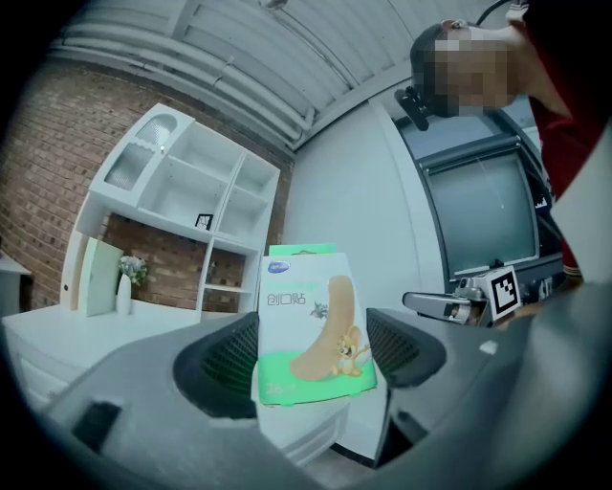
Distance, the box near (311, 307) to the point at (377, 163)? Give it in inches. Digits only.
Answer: 40
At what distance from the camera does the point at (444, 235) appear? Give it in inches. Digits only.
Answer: 26
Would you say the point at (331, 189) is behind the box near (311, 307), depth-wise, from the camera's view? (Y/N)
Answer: Y.
